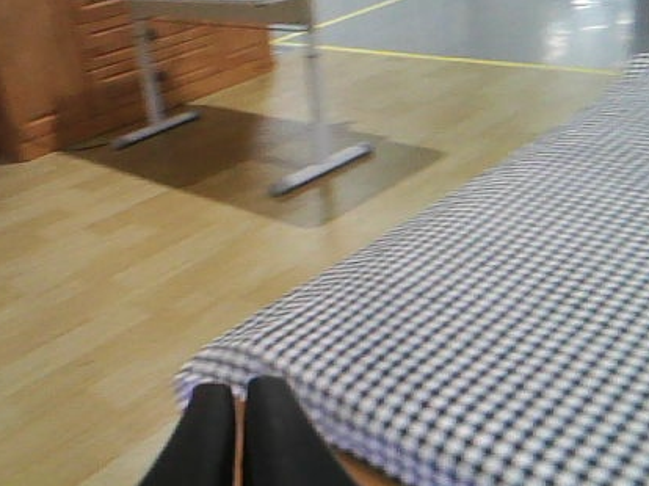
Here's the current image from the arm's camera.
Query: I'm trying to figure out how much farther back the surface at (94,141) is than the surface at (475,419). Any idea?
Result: 2.59 metres
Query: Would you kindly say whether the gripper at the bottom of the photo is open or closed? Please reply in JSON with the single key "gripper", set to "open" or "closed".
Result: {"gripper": "closed"}
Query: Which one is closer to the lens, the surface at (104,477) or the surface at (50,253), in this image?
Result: the surface at (104,477)
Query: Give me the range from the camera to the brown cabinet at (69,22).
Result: 3.25 metres
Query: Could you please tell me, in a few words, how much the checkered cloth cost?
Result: Sorry, the photo can't show its price.
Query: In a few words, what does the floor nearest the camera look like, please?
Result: Light brown, wood-look planks.
